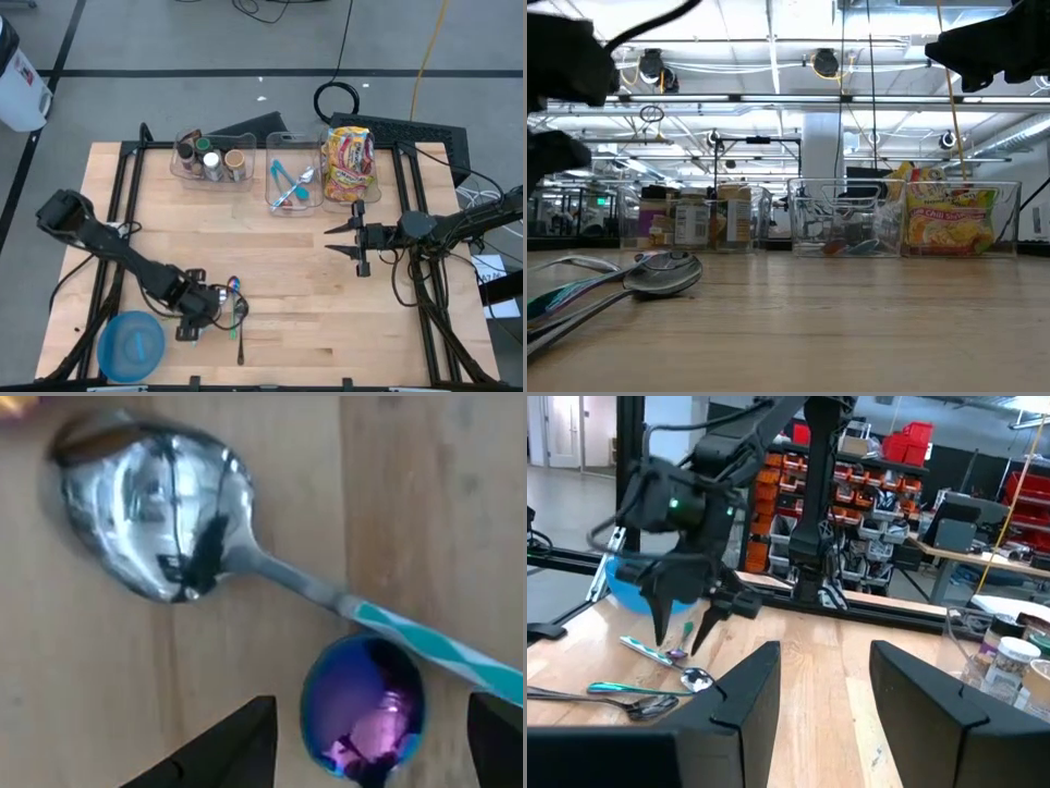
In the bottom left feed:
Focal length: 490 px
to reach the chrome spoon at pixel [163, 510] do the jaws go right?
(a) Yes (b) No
b
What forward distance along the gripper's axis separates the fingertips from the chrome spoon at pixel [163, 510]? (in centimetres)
1.6cm.
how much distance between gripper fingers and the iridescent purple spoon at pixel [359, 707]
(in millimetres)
5mm.
